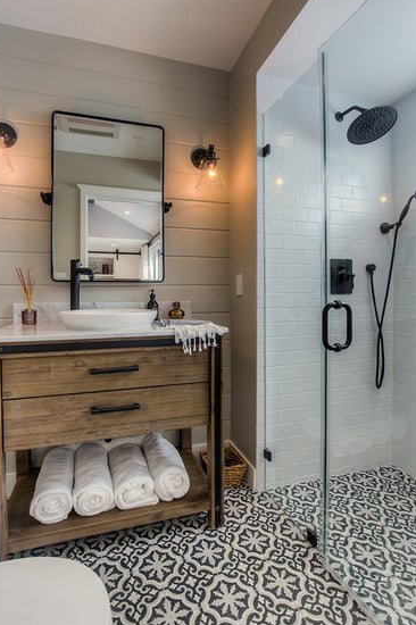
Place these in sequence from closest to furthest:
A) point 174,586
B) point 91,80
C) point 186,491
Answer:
point 174,586, point 186,491, point 91,80

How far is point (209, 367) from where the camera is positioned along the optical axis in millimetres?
1526

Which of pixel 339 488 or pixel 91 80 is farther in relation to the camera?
pixel 91 80

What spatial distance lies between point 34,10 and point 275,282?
1.85m

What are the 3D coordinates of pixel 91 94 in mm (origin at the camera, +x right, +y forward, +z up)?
(-662, 1869, 1238)

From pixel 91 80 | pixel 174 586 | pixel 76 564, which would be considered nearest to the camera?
pixel 76 564

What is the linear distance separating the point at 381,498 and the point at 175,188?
192cm

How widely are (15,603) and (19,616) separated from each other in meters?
0.04

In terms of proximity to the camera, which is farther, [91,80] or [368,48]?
[91,80]

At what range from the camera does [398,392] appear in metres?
1.44

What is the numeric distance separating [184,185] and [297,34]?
93 cm

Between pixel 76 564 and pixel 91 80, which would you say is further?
pixel 91 80

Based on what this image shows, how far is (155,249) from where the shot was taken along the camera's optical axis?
6.54 feet

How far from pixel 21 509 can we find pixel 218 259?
64.7 inches

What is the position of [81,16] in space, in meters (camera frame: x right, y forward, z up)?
(-0.65, 1.69, 1.53)

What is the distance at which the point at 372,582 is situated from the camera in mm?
1214

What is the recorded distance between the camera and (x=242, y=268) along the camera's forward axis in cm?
198

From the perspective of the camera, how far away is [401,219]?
1357 millimetres

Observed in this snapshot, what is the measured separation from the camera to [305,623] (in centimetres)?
111

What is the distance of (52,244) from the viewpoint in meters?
1.81

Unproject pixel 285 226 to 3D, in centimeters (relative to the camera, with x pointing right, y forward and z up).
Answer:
(42, 176, 46)

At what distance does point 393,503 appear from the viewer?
4.47 feet

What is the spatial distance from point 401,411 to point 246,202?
133 centimetres
